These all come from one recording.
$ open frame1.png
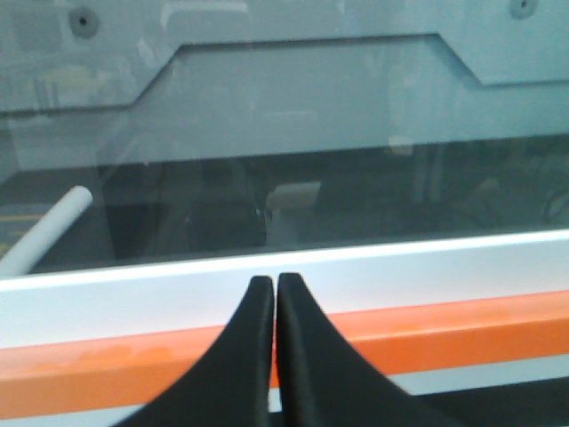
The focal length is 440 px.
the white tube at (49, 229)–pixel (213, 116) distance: 44.0 cm
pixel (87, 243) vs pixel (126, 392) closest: pixel (126, 392)
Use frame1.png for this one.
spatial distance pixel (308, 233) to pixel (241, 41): 45.0 cm
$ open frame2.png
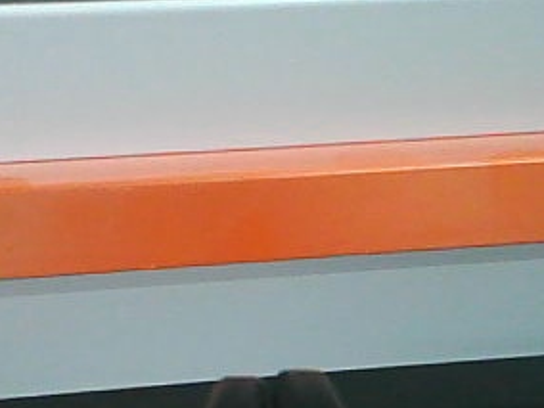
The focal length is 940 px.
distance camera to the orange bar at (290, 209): 22.0 cm
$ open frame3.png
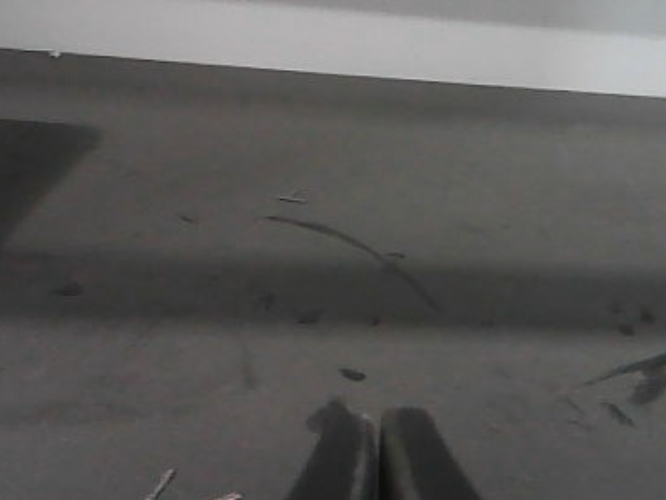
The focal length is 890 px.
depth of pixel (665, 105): 98.2 cm
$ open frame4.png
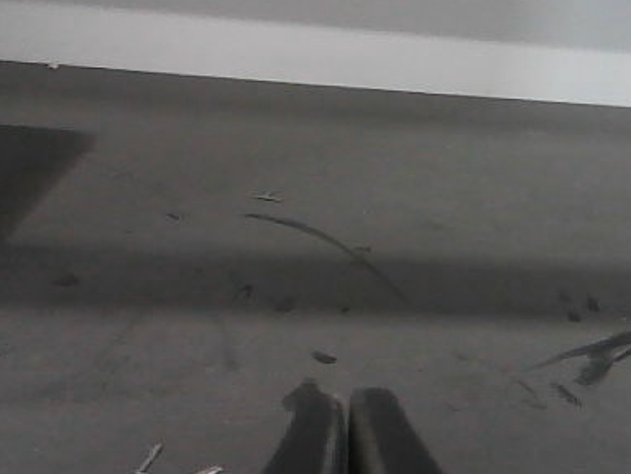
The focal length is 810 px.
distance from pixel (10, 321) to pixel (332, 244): 21.8 cm
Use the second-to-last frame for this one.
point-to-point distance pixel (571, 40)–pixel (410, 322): 61.4 cm
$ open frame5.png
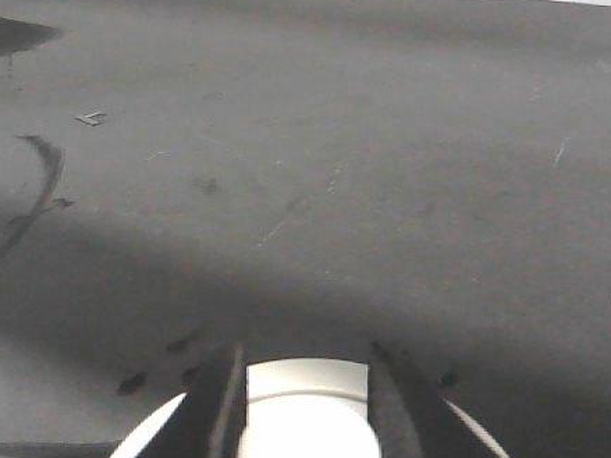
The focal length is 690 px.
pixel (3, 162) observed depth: 41.2 cm
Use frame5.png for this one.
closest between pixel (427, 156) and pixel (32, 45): pixel (427, 156)
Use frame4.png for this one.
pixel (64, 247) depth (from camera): 51.9 cm
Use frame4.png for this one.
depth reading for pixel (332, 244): 56.2 cm
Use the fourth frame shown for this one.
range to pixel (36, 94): 82.1 cm
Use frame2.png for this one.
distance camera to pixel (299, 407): 10.4 cm
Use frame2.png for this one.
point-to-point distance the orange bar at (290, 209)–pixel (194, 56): 4.5 cm
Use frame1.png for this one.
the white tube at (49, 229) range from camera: 57.5 cm
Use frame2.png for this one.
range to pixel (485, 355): 25.9 cm
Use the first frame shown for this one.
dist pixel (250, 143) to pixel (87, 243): 44.5 cm
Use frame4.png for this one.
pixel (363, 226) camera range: 59.8 cm
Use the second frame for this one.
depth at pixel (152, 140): 23.5 cm
